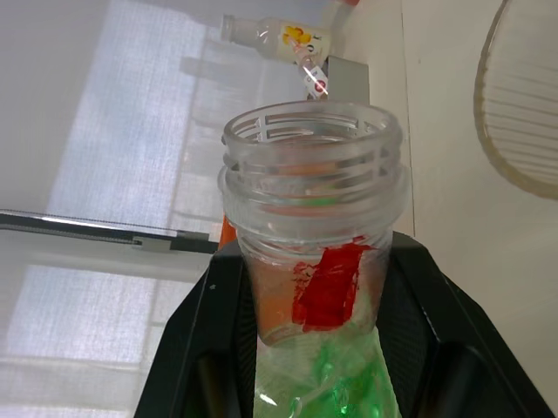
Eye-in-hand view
Along the camera's viewing axis, the point at column 144, row 151 is 0.789 m out.
Along the camera's viewing axis, the point at column 76, row 206 is 0.719 m out.
Along the camera's viewing axis, the point at column 91, row 171 is 0.747 m out.
Along the camera's viewing axis, the point at column 65, row 224 is 0.697 m out.
Along the camera's viewing axis, the point at column 85, row 143 is 0.751 m out.
Along the camera's viewing axis, the point at column 312, row 36 is 0.520 m out.
